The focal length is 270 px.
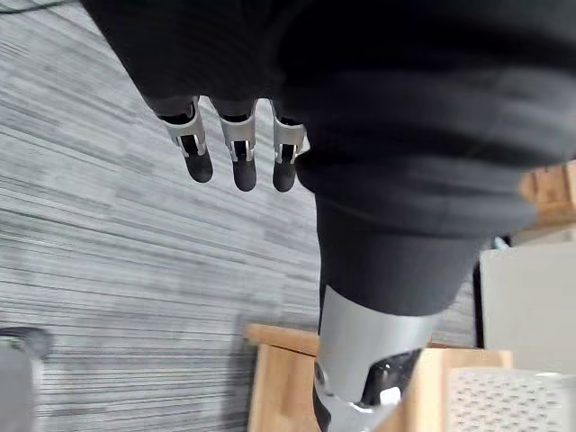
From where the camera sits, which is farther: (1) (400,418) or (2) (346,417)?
(1) (400,418)

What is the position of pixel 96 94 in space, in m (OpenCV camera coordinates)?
(-0.426, -0.283, 0.584)

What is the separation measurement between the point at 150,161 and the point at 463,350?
70.3 cm

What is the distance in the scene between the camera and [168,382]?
581mm

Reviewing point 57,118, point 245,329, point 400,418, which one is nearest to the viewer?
point 400,418

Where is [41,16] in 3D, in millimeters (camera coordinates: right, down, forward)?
(-520, -433, 542)

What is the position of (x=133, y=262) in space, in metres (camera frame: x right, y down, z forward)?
(-0.340, 0.077, 0.575)

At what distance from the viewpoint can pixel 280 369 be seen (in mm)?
581

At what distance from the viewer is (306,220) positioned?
3.019 ft

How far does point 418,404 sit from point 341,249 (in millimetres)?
400

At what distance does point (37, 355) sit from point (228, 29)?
63.9 cm

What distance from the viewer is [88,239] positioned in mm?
532

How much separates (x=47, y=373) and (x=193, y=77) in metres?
0.627

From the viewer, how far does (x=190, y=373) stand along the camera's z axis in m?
0.611

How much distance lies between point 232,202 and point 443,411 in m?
0.621

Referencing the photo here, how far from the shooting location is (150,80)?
0.083m

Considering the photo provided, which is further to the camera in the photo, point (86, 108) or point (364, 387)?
point (86, 108)

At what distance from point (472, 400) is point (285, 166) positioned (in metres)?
0.401

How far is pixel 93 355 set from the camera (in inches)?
19.95

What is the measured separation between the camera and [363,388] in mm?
66

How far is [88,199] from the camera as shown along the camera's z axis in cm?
54.3

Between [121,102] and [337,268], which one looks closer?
[337,268]

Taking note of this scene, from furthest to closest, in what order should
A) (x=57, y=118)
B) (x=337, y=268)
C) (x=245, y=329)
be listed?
(x=245, y=329) > (x=57, y=118) > (x=337, y=268)
